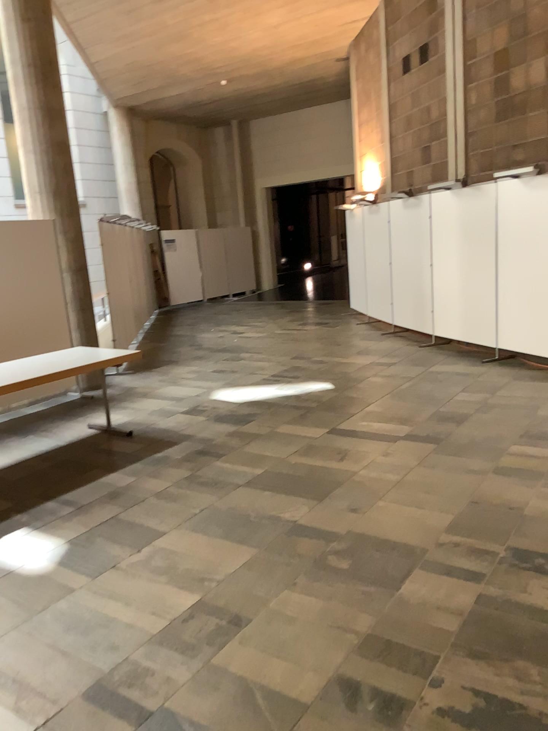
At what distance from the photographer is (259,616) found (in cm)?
255

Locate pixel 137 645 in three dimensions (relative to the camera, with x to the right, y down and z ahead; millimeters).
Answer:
(-545, 1155, 2436)

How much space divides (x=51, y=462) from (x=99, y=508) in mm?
1032

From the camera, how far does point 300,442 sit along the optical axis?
15.3 feet

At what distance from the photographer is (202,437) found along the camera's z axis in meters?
4.96

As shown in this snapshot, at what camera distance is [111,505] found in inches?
149

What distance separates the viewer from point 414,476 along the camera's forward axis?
3.85 m

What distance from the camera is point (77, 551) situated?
3.25 meters

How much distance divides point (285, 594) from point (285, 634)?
280mm

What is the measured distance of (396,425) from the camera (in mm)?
4848

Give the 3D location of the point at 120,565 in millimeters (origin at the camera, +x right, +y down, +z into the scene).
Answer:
(-773, 1050, 3066)

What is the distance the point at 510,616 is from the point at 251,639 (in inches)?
41.1

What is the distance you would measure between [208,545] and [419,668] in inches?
53.1

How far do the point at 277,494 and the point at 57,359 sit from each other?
215 centimetres

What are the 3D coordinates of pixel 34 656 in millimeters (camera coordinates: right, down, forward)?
(-950, 1191, 2416)

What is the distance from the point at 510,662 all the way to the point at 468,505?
1.28 meters

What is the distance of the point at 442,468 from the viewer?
3.94m

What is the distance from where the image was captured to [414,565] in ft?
9.36
